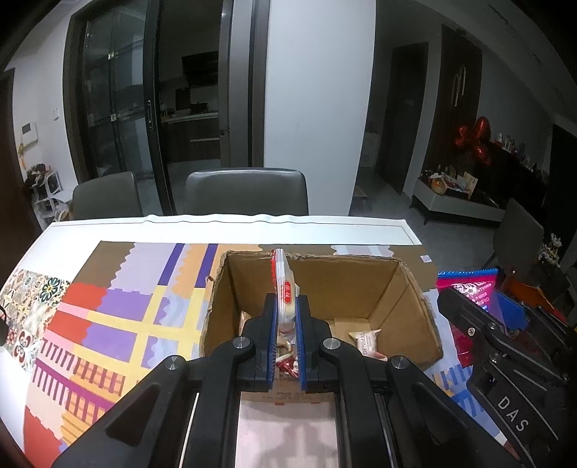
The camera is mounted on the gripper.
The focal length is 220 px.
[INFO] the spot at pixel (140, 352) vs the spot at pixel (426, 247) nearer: spot at pixel (140, 352)
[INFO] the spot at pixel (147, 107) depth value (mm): 1017
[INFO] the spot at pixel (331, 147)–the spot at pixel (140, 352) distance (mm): 1317
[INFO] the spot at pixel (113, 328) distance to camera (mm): 302
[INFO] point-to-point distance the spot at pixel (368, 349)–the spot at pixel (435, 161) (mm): 2520
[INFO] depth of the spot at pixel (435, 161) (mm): 1939
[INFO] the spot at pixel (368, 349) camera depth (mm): 277
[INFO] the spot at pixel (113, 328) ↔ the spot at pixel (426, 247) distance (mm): 2172
